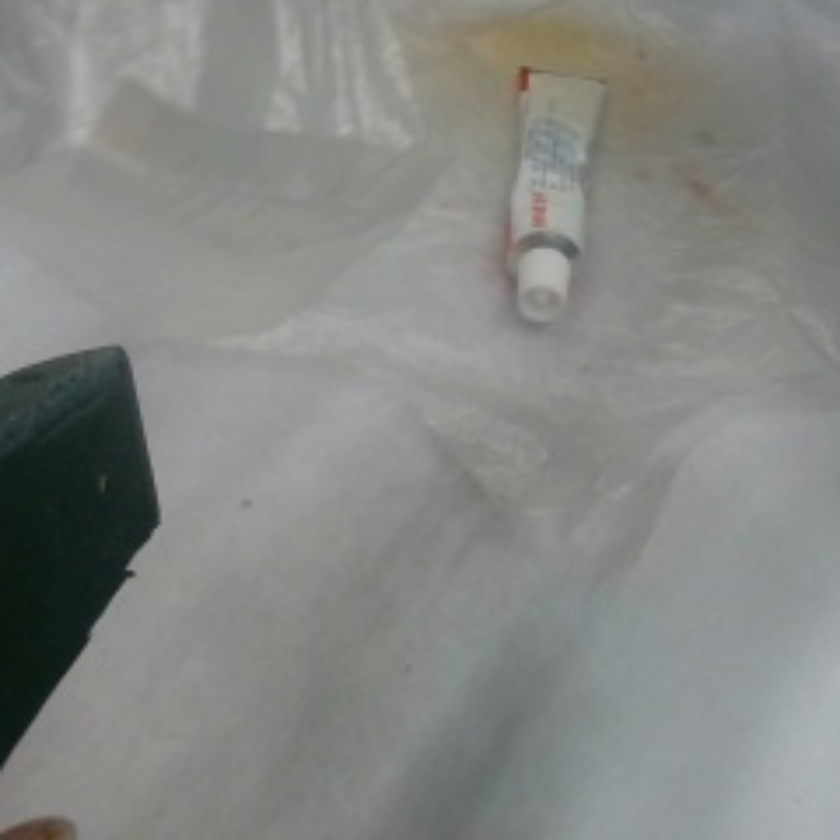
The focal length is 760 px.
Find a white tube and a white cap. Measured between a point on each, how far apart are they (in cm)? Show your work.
White tube: at (558, 96), depth ~ 27.9 cm
White cap: at (544, 267), depth ~ 21.4 cm
Difference in the image plane ~ 7.7 cm
Depth difference = 27.9 - 21.4 = 6.5 cm
Total distance = sqrt(difference in the image plane**2 + depth difference**2) = sqrt(7.7**2 + 6.5**2) = 10.1 cm
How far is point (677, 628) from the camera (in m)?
0.169
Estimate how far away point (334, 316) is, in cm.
21.1
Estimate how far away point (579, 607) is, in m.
0.170
